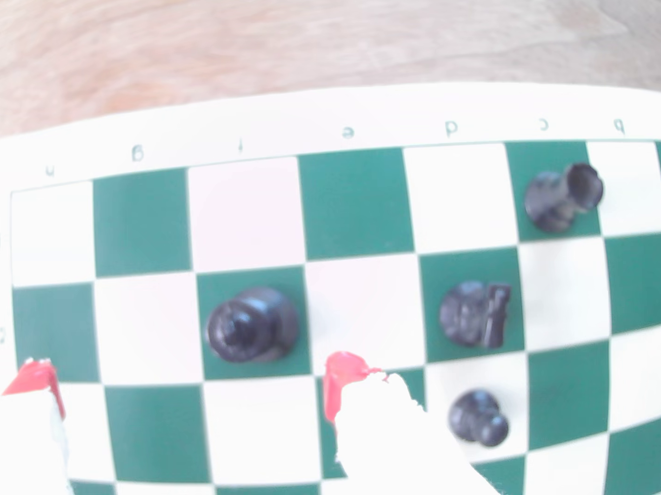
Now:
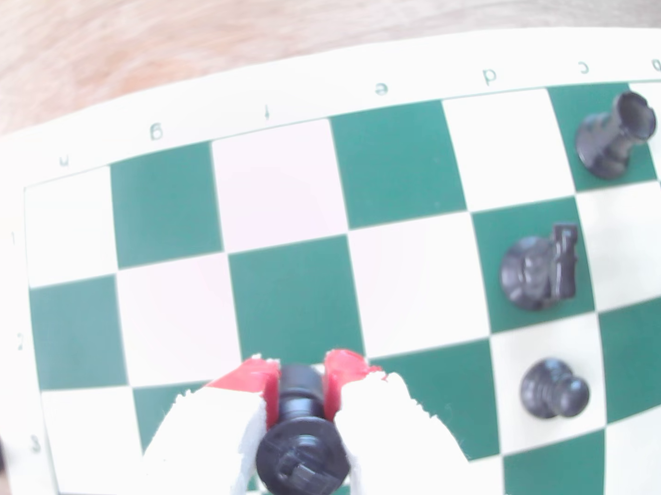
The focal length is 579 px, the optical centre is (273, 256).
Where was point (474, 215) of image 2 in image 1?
[421, 257]
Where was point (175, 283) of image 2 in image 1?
[147, 296]
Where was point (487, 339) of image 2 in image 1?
[422, 368]
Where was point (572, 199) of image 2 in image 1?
[514, 249]
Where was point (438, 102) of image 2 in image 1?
[399, 150]
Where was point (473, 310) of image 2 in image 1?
[412, 341]
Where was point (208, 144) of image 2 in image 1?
[184, 170]
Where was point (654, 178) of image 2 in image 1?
[598, 233]
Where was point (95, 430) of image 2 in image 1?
[68, 420]
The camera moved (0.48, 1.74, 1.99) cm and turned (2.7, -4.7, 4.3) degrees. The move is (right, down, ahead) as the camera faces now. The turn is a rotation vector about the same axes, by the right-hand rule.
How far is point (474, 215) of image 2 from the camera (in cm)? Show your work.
Match in image 1: (421, 257)
Lens distortion: too large to triangulate
Depth by eye ≈ 16.5 cm
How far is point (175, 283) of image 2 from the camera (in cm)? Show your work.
Match in image 1: (147, 296)
Lens distortion: small
Without the rotation = (147, 296) rotated by (-2.7, 4.7, -4.3) degrees = (200, 330)
Parallax in y = 330 - 283 = 47 px
Pixels from centre = 330 - 256 = 74 px
Depth = (focal length * move down - pixels from centre * move ahead) / parallax = (579 * 1.74 - 74 * 1.99) / 47 = (1007.46 - 147.26) / 47 = 860.2 / 47 = 18.3 cm
